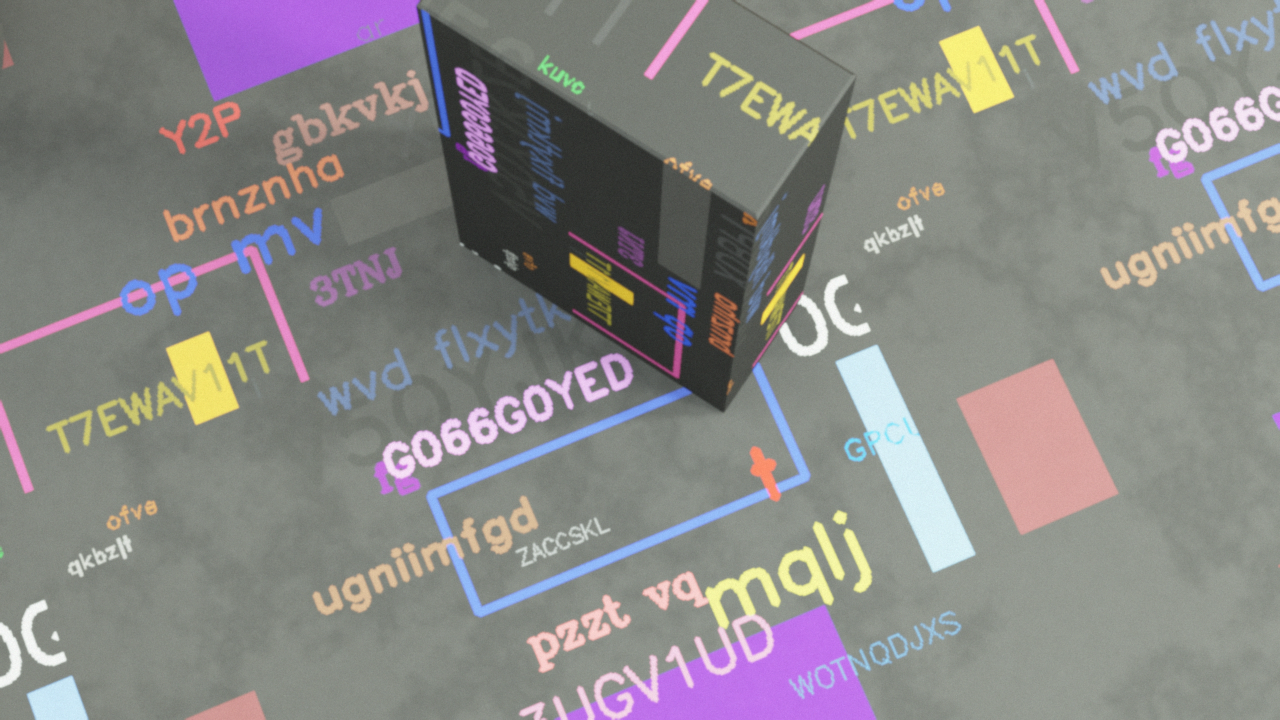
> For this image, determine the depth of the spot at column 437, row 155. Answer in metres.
0.717 metres.
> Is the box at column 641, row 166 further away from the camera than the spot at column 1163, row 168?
No.
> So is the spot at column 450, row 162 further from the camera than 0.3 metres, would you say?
Yes.
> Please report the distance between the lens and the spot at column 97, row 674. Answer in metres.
0.674 metres.
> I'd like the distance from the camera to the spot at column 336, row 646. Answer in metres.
0.677 metres.
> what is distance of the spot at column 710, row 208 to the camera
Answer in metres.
0.548 metres.
